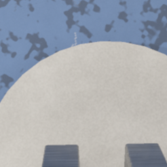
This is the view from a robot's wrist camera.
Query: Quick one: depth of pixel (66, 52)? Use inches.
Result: about 5.7 in
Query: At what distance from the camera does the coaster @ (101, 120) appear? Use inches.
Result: about 5.6 in
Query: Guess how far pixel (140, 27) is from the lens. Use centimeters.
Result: about 15.1 cm
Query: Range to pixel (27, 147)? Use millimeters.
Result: about 140 mm
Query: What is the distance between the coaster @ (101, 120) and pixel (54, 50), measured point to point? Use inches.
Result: about 1.2 in
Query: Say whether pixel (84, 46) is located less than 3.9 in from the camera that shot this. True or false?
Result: false
